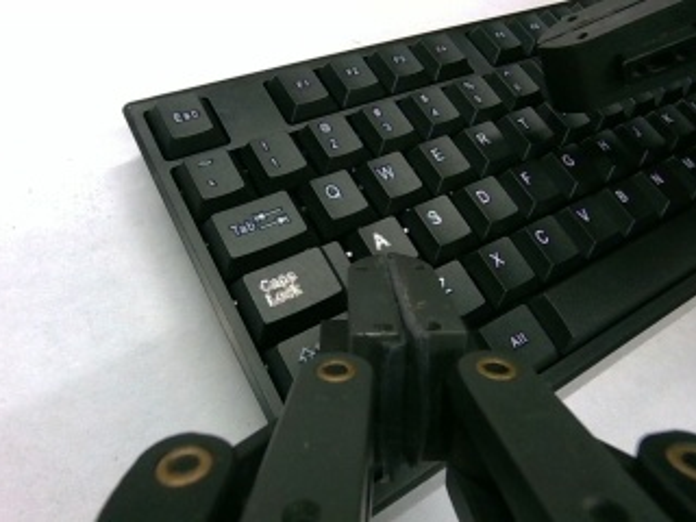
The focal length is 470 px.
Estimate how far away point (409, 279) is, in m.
0.086
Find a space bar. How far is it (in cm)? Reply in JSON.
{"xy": [579, 307], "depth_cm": 13.2}
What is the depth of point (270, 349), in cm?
11.6
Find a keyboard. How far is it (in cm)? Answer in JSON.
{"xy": [388, 146], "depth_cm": 14.6}
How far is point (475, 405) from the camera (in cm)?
6.2
